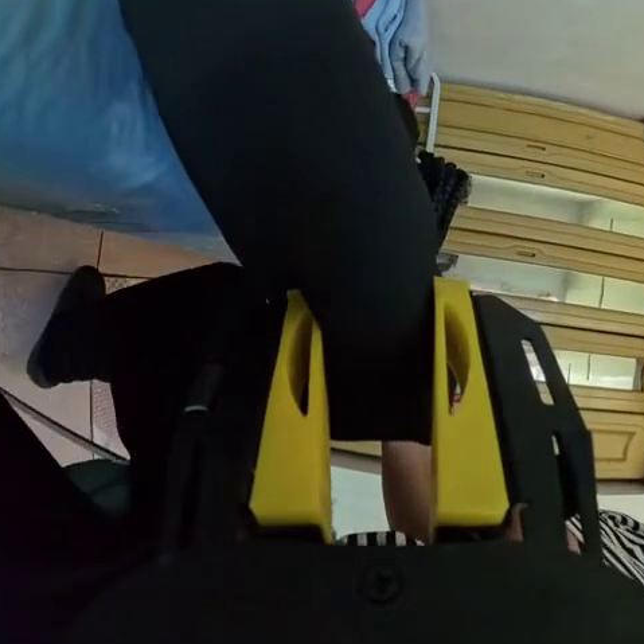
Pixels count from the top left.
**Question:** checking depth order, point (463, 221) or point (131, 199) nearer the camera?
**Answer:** It's point (131, 199).

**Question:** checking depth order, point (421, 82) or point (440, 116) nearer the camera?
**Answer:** It's point (421, 82).

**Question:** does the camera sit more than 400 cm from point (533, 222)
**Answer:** no

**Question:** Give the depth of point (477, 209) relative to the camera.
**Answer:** 171 cm or so.

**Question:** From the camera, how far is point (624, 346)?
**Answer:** It's about 154 cm away.

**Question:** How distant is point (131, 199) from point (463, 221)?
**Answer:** Straight line: 166 cm.

